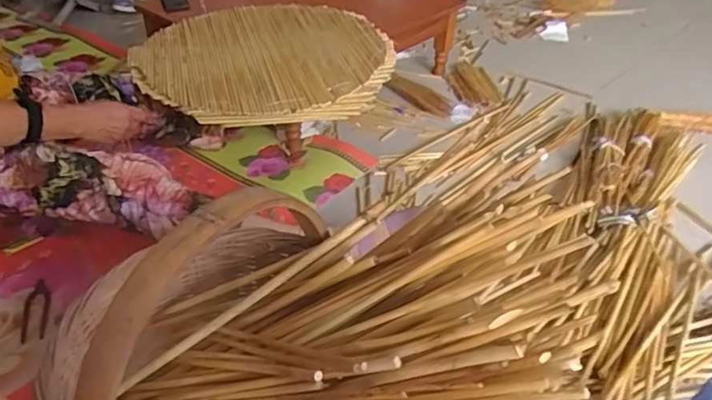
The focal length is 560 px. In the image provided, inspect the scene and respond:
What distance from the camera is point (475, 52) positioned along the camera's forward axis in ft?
6.601

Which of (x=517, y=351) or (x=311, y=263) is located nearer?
(x=517, y=351)

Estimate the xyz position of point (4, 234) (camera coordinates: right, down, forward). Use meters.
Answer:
(-0.767, 0.075, 1.158)

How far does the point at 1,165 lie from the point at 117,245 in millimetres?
267

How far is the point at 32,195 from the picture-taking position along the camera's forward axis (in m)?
0.944

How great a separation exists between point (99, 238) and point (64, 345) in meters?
0.517

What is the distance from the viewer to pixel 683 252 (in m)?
1.185

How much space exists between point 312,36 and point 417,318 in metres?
1.036

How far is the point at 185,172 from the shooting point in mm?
1405

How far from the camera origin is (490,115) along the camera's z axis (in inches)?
64.07

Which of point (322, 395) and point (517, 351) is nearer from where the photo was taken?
point (517, 351)

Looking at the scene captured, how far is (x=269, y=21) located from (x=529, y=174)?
2.568ft

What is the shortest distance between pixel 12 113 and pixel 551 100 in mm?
1411

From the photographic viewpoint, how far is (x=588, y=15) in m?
2.286

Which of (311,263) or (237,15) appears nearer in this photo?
(311,263)

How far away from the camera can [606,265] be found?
1.073 meters

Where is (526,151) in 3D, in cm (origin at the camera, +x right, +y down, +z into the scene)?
(42.8, -12.1, 148.1)

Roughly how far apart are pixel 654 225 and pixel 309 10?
988 mm

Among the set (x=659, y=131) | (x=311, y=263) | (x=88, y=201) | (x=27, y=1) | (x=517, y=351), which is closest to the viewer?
(x=517, y=351)

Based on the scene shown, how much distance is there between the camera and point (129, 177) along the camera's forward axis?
0.956 metres

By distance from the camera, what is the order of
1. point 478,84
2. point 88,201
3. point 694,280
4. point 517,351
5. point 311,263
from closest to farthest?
point 517,351
point 311,263
point 88,201
point 694,280
point 478,84

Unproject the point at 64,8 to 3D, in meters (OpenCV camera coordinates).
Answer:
(-1.204, -0.791, 2.242)

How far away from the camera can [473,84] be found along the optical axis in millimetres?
1776
